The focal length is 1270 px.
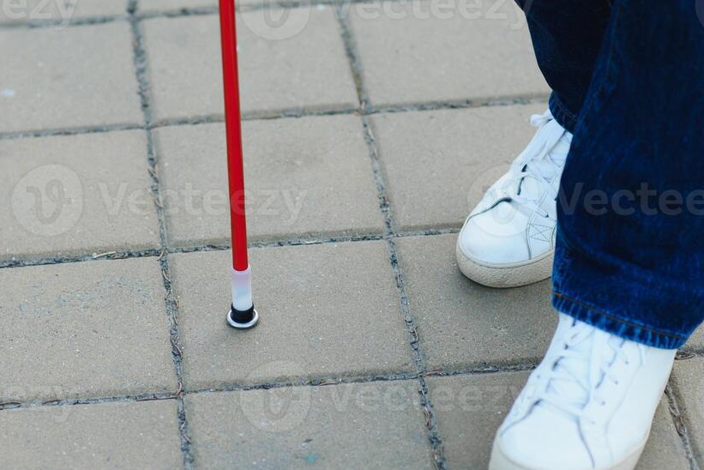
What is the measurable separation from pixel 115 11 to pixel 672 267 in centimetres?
130

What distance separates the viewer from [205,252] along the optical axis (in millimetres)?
2077

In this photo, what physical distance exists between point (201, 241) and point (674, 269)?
2.59ft

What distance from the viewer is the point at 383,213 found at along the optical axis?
215 cm

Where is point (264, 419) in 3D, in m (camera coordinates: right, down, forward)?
(-0.13, 0.27, 1.84)

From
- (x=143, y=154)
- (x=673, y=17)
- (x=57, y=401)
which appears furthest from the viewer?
(x=143, y=154)

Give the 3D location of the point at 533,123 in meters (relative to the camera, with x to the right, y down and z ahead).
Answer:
(0.29, -0.18, 2.06)

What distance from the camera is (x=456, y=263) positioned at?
6.82ft

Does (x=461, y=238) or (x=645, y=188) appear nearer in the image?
(x=645, y=188)

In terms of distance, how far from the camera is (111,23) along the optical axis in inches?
97.6

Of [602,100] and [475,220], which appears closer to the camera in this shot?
[602,100]

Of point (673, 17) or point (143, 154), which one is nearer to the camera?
point (673, 17)

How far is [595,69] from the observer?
1.74m

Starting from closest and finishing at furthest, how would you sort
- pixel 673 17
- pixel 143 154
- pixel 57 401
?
pixel 673 17
pixel 57 401
pixel 143 154

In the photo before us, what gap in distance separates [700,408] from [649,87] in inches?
21.2

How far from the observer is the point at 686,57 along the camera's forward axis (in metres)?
1.58

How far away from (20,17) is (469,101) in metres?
0.90

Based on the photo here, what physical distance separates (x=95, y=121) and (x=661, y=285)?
109 cm

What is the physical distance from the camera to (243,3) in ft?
8.26

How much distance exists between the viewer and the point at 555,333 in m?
1.88

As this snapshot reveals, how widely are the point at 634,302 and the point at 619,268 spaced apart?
0.05 meters

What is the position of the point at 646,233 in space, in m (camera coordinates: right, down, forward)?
(0.39, 0.00, 1.67)

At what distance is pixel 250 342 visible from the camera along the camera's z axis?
1.95 metres
